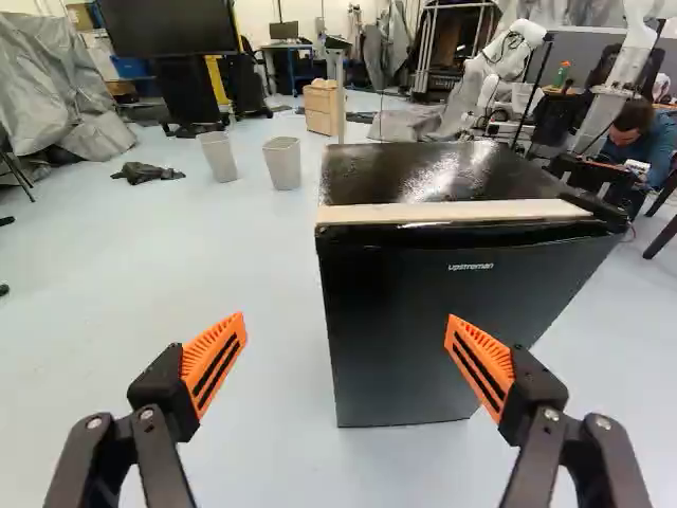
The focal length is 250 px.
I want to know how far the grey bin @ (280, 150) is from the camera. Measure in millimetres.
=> The depth is 2021 millimetres.
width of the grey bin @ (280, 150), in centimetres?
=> Maybe 27.2 centimetres.
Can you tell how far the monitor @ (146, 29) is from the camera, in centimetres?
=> Its depth is about 276.4 centimetres.
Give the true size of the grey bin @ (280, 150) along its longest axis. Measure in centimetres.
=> It's about 44.5 centimetres long.
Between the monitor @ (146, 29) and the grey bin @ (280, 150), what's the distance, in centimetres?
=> Roughly 263.0 centimetres in a straight line.
